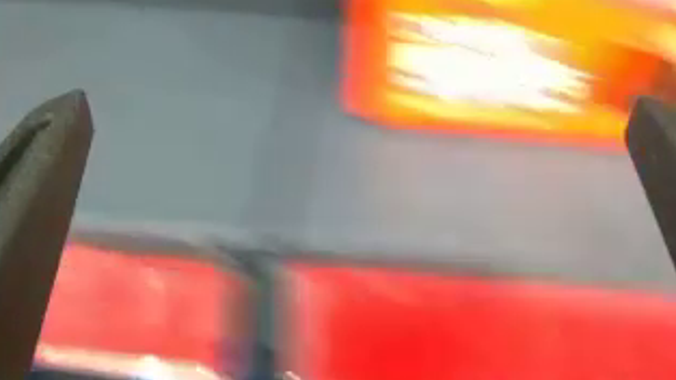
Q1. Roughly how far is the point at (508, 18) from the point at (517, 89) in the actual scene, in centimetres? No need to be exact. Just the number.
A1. 3

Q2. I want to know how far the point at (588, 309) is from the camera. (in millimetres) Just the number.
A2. 218

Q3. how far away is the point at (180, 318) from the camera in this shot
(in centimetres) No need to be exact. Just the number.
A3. 22

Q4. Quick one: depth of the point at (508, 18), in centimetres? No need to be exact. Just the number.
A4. 22

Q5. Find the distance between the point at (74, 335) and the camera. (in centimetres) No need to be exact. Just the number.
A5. 22

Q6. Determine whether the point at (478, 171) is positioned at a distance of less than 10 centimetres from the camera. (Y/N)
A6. N

